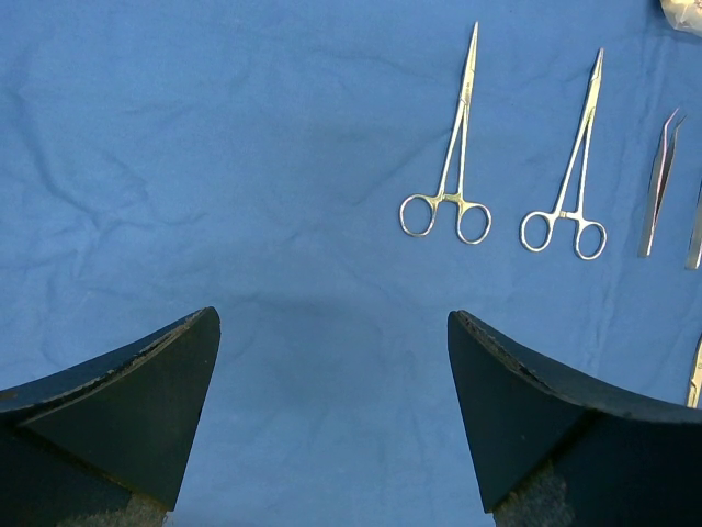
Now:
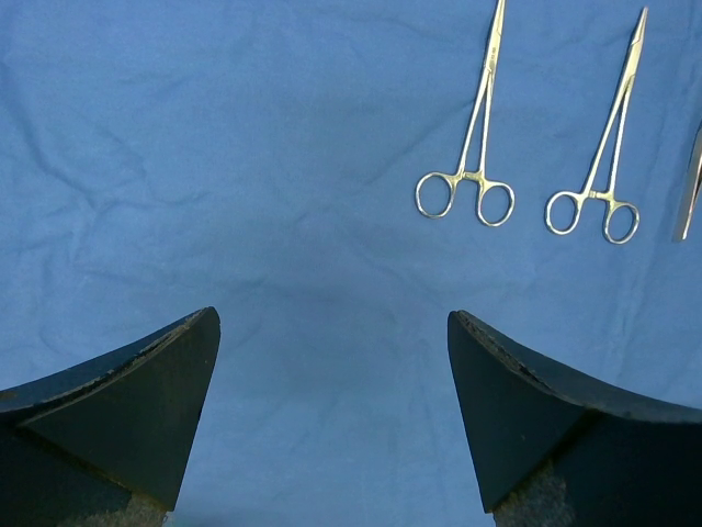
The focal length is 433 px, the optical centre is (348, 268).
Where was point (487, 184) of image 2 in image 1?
[466, 205]
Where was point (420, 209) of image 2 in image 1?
[404, 228]
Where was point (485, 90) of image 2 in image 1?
[461, 120]
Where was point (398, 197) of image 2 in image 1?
[383, 217]
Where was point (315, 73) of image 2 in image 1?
[306, 104]
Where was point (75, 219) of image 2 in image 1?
[79, 238]
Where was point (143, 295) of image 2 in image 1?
[142, 311]
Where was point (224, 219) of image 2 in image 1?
[221, 238]
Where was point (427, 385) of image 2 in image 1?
[413, 396]
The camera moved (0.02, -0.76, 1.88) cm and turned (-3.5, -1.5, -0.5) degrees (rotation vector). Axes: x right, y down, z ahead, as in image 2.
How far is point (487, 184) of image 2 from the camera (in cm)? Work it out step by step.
Match in image 1: (466, 205)
Lens distortion: small
With the camera's turn undone = (466, 205) rotated by (3.5, 1.5, 0.5) degrees = (480, 178)
Shift in x = 480 − 487 = -7 px, too small to triangulate
Depth by eye ≈ 29.6 cm
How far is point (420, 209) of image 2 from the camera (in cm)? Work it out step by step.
Match in image 1: (404, 228)
Lens distortion: small
With the camera's turn undone = (404, 228) rotated by (3.5, 1.5, 0.5) degrees = (417, 201)
Shift in y = 201 − 209 = -8 px, too small to triangulate
Depth by eye ≈ 29.1 cm
